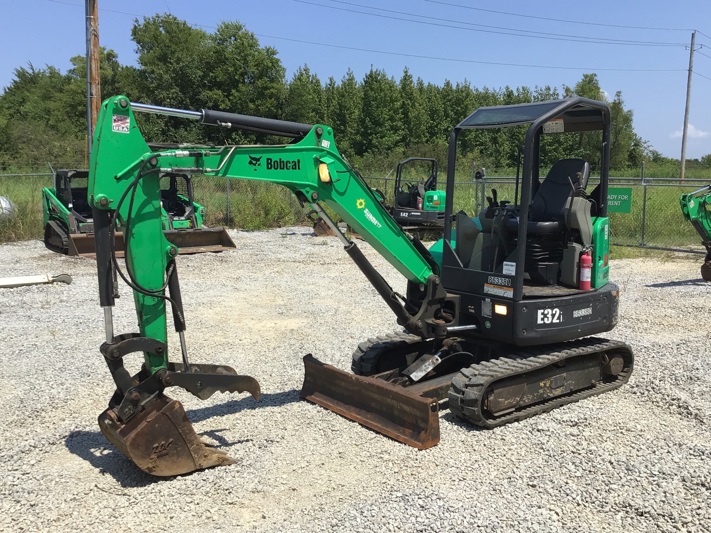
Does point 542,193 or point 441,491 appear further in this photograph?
point 542,193

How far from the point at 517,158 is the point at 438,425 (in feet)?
8.88

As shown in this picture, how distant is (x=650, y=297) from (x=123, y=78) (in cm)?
4255

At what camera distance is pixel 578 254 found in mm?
5711

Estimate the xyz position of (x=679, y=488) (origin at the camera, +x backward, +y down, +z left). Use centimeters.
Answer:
(-421, 155, -226)

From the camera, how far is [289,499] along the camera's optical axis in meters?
4.06

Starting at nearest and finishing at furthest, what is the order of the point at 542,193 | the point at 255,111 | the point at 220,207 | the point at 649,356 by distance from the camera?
the point at 542,193, the point at 649,356, the point at 220,207, the point at 255,111

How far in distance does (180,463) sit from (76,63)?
6313 cm

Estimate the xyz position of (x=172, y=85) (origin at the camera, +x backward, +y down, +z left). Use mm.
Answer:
(-37969, -11402, 11519)

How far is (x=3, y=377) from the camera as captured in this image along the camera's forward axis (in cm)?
649

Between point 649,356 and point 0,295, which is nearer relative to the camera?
point 649,356

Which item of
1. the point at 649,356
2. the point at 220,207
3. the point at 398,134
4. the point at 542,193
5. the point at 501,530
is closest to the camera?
the point at 501,530

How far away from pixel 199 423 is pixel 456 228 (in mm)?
2941

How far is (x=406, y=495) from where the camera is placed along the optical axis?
4078 millimetres

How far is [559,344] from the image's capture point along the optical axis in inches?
239

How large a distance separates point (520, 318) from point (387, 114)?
40094 mm

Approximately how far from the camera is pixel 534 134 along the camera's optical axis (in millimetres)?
5094

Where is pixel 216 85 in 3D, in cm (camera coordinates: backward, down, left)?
(-3812, -1145, 881)

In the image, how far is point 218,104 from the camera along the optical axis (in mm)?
37375

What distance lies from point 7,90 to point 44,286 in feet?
160

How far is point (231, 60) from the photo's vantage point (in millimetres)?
37938

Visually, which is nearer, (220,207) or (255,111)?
(220,207)

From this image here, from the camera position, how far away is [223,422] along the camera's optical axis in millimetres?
5363
